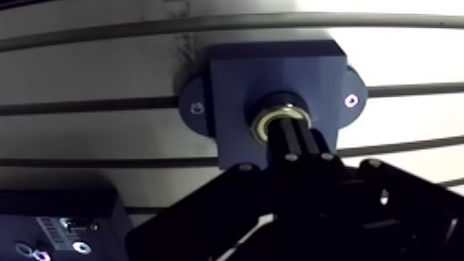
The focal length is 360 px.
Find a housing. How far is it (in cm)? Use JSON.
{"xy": [276, 82], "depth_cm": 19.3}
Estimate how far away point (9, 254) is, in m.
0.311
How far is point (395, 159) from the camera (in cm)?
25.5
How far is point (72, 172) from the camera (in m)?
0.257
